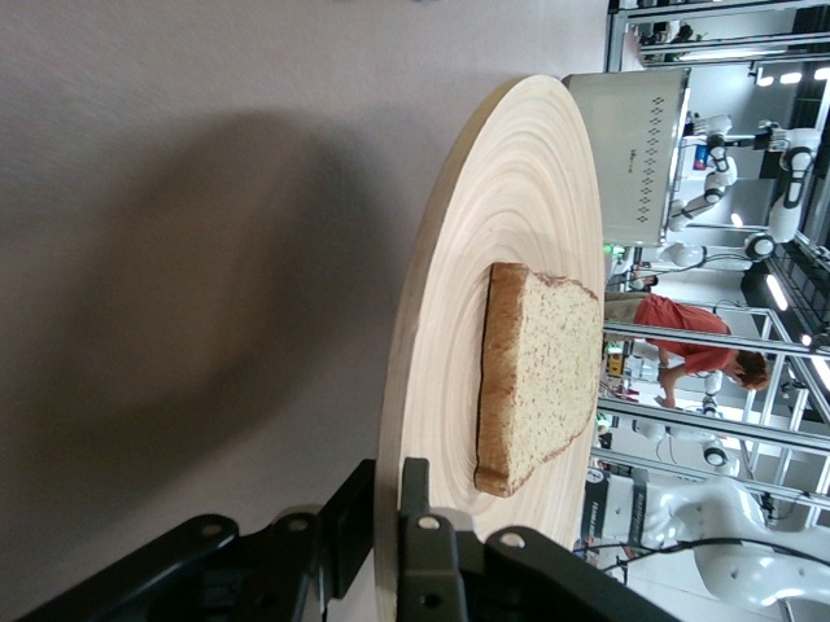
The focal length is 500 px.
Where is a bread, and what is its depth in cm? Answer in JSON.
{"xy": [537, 375], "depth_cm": 24.1}
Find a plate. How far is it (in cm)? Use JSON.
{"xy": [519, 195], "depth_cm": 23.5}
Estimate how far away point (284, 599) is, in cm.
8.5
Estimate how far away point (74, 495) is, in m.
0.151
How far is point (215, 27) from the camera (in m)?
0.178
